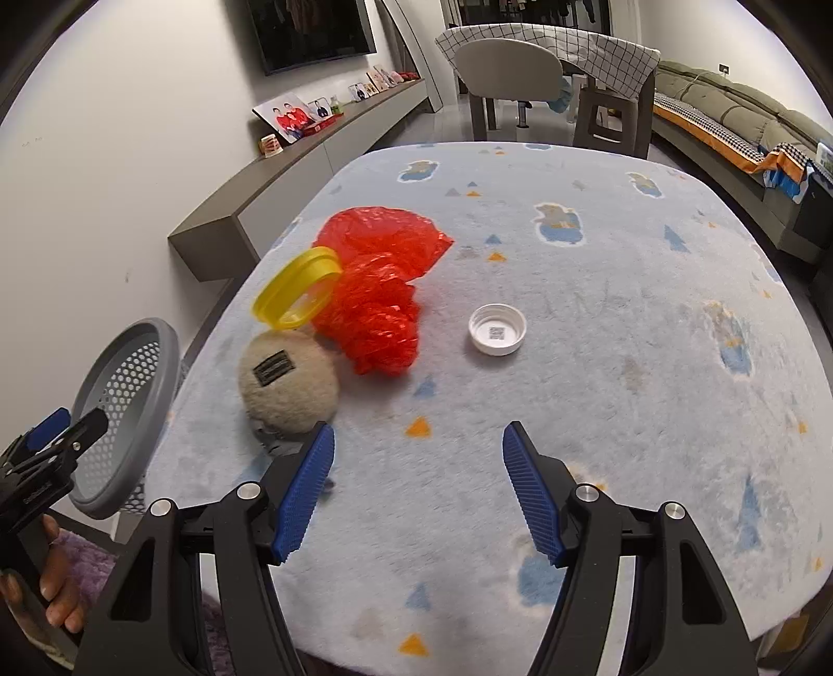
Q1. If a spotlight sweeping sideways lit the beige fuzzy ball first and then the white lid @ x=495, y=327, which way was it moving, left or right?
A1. right

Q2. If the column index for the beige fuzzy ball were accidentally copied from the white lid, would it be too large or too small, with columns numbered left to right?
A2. too large

